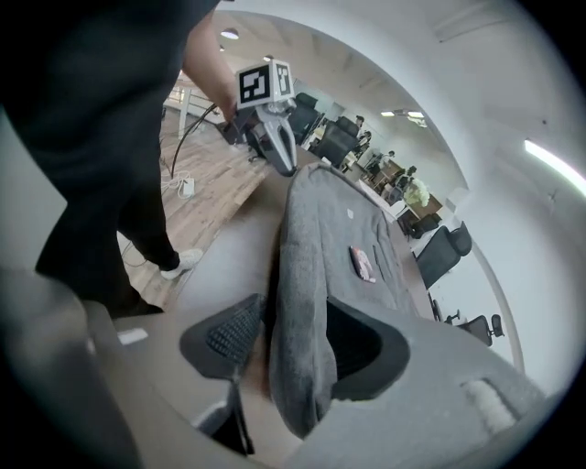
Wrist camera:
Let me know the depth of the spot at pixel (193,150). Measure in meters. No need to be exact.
Approximately 1.40 meters.
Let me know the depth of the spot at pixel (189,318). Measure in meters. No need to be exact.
Approximately 0.11 meters.
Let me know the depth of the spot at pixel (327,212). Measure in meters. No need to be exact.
Approximately 0.21 meters.
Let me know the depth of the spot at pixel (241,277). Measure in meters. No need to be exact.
Approximately 0.16 meters.
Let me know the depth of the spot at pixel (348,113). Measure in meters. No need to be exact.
Approximately 4.09 meters.
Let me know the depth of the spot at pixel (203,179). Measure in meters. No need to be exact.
Approximately 1.21 meters.
